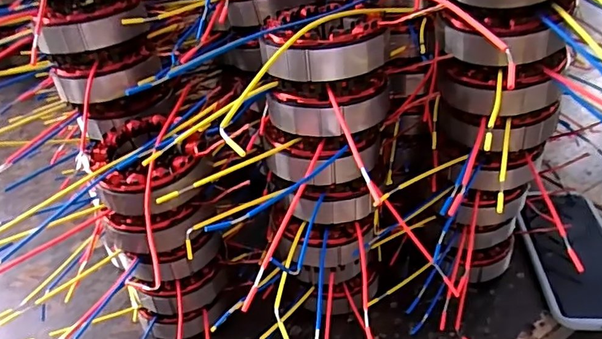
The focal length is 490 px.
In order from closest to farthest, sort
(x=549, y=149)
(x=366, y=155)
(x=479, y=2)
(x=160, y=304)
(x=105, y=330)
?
1. (x=479, y=2)
2. (x=366, y=155)
3. (x=160, y=304)
4. (x=105, y=330)
5. (x=549, y=149)

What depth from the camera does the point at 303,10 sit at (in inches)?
14.17

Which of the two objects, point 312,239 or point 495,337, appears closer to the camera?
point 312,239

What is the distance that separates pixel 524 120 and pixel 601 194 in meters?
0.27

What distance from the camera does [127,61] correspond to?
1.276 feet

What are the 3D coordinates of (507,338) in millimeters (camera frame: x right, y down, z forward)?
(177, 145, 424)

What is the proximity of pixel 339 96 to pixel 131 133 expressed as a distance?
169 millimetres

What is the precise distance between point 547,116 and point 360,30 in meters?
0.16

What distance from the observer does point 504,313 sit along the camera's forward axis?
443 mm

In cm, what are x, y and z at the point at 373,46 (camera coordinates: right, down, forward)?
(4.6, -7.8, 31.2)

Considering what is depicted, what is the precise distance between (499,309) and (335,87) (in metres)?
0.27

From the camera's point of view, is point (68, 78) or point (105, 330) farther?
point (105, 330)

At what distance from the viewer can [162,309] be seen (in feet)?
1.33

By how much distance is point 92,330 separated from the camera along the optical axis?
45.2cm

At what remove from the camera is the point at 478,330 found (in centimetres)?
43.1

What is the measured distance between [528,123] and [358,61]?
0.456 ft

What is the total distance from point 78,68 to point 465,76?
29.2 cm

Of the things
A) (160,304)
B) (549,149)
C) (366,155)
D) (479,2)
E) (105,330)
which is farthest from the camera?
(549,149)

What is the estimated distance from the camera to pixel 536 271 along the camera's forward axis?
47.3cm

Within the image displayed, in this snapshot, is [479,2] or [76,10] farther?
[76,10]

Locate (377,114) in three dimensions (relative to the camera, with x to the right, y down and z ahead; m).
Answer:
(0.054, -0.039, 0.349)

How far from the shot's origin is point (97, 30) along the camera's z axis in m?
0.38

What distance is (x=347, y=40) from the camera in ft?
1.00
